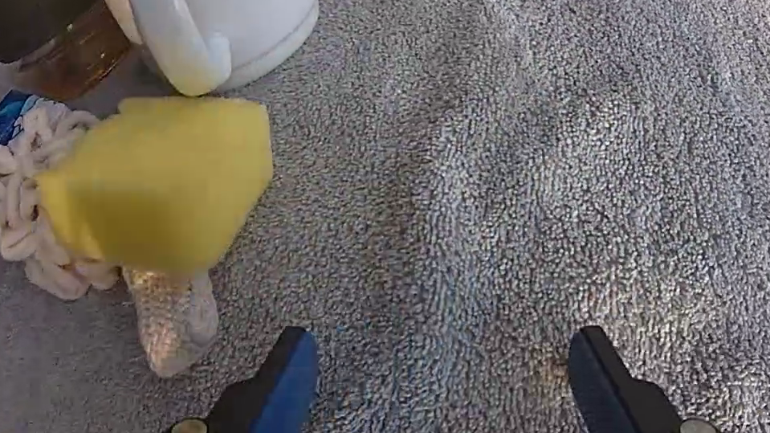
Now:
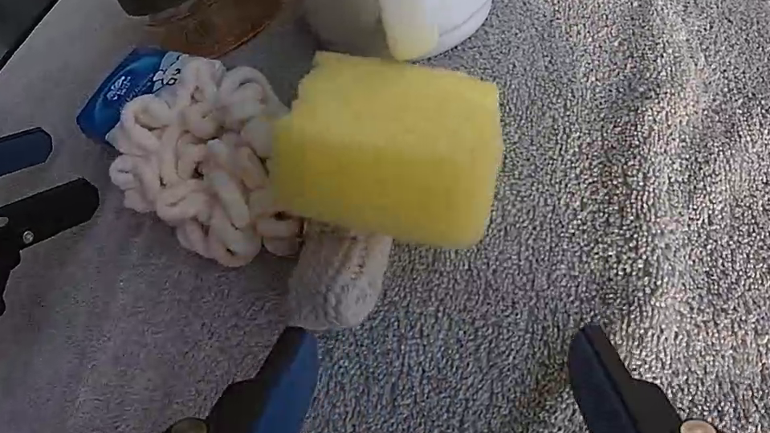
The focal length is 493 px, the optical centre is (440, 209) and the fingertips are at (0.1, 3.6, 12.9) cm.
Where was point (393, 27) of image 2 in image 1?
[169, 68]
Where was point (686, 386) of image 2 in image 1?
[464, 421]
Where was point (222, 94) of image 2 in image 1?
[55, 139]
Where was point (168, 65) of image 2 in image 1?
[26, 110]
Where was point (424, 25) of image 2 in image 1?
[206, 61]
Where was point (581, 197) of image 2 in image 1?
[365, 219]
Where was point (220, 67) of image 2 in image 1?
[61, 111]
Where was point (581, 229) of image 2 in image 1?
[361, 253]
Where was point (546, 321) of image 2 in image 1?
[319, 350]
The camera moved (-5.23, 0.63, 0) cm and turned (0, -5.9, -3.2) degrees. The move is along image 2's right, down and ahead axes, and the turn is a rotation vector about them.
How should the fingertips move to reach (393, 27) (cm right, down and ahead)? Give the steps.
In image 1: (169, 68)
Lens distortion: too large to triangulate
Depth by eye ≈ 13.7 cm
Right of the camera ≈ -1.4 cm
Down from the camera ≈ -5.3 cm
From the fingertips = (right, down, depth) - fingertips = (-1.4, -5.3, 13.7) - (0.1, 3.6, 12.9) = (-1.5, -8.9, 0.8) cm
Between the fingers? no
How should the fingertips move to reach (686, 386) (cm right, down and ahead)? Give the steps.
In image 1: (464, 421)
Lens distortion: too large to triangulate
Depth by eye ≈ 11.7 cm
Right of the camera ≈ 6.7 cm
Down from the camera ≈ 4.9 cm
From the fingertips = (right, down, depth) - fingertips = (6.7, 4.9, 11.7) - (0.1, 3.6, 12.9) = (6.6, 1.3, -1.2) cm
Between the fingers? no
